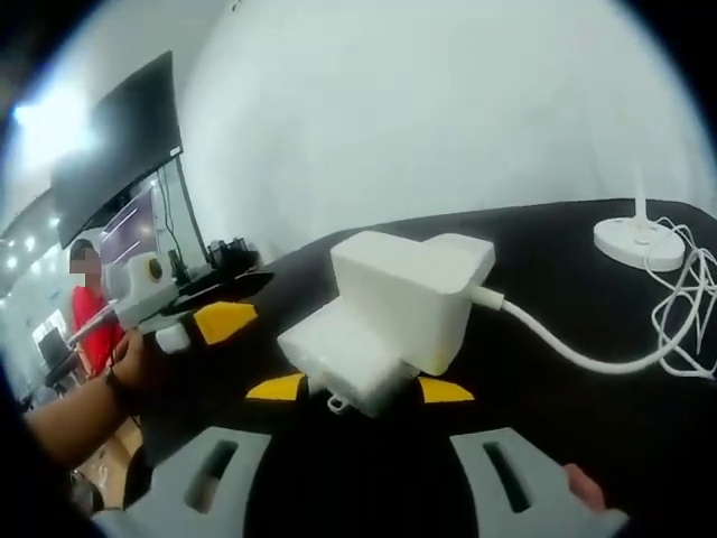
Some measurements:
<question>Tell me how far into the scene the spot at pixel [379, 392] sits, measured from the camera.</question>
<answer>approximately 99 millimetres</answer>
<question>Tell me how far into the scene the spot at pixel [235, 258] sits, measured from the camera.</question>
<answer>approximately 1242 millimetres</answer>
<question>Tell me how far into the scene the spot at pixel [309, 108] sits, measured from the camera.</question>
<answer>approximately 682 millimetres</answer>
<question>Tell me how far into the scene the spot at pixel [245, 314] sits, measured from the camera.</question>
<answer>approximately 161 millimetres</answer>
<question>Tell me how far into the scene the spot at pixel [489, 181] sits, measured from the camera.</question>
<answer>approximately 478 millimetres</answer>
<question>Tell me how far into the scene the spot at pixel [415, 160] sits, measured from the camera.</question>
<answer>approximately 572 millimetres</answer>
